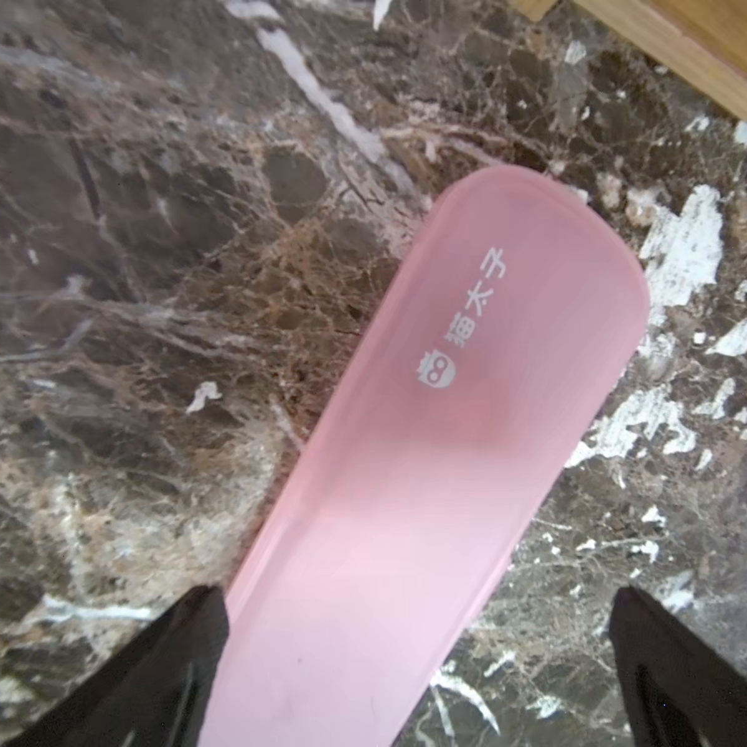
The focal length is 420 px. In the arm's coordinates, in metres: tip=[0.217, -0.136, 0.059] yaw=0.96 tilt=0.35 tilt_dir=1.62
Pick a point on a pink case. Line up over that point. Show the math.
Pink case: pixel (447, 388)
Going straight down, the gripper lands at: (384, 519)
Gap right in the image ~ 0.019 m
Gap up in the image ~ 0.038 m
Image right, in the arm's axes = (cos(yaw), sin(yaw)) = (cos(0.96), sin(0.96)) = (0.574, 0.819)
Image up, in the arm's axes = (-sin(yaw), cos(yaw)) = (-0.819, 0.574)
Move = gap right * image right + gap up * image up = 0.019 * (0.574, 0.819) + 0.038 * (-0.819, 0.574) = (-0.020, 0.037) m
New position = tip + move = (0.217, -0.136) + (-0.020, 0.037) = (0.197, -0.099) m
Distance to move = sqrt((-0.020)**2 + 0.037**2) = 0.042 m
Lined up before the move (within 0.02 m)? 0.042 >= 0.02, so no
